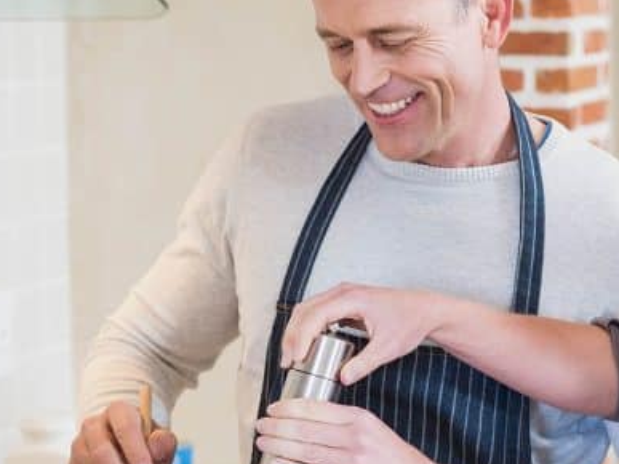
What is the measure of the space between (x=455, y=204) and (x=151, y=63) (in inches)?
55.0

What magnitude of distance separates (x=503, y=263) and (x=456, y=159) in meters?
0.12

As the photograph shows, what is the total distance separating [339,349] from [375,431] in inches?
4.2

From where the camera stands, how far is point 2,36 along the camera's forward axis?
3.21 m

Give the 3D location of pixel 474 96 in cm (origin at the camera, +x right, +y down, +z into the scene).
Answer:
(17, -14, 199)

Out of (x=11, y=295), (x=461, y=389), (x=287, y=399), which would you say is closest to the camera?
(x=287, y=399)

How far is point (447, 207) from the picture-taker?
2.06 m

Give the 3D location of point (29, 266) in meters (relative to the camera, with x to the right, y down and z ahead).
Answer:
(-0.46, 0.06, 3.31)

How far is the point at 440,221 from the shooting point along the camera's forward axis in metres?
2.06

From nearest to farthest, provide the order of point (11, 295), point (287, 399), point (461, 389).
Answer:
point (287, 399), point (461, 389), point (11, 295)

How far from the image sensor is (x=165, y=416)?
95.3 inches

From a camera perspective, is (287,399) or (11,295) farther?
(11,295)

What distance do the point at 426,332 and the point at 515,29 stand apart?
1353mm

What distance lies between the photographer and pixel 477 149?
2076 mm

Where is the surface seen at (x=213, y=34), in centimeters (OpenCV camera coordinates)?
(-16, -33, 334)

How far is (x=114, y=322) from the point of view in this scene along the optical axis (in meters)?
2.26

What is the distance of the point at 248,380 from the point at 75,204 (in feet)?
4.39

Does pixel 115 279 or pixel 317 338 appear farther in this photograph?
pixel 115 279

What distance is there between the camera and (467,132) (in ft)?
6.74

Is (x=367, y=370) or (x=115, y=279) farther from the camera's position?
(x=115, y=279)

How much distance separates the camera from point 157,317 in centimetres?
223

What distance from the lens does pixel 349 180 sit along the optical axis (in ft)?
6.87

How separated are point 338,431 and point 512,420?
412 mm
